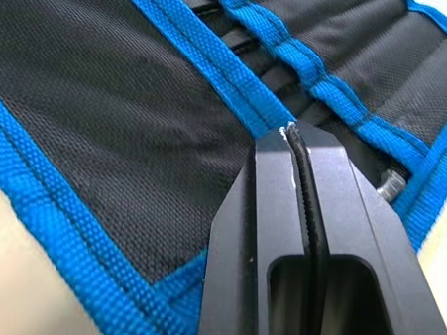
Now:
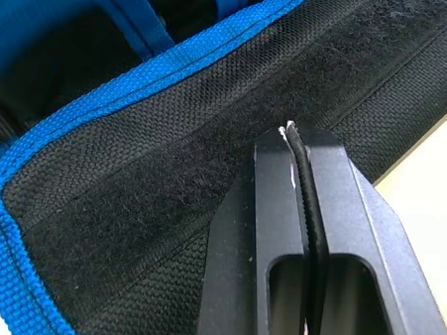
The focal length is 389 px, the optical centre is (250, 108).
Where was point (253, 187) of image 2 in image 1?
on the gripper
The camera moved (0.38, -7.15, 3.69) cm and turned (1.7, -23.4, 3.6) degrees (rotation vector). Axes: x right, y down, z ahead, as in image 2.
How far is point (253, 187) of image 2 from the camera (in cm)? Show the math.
In image 1: it moves with the camera, so can't triangulate
Estimated depth ≈ 6.9 cm
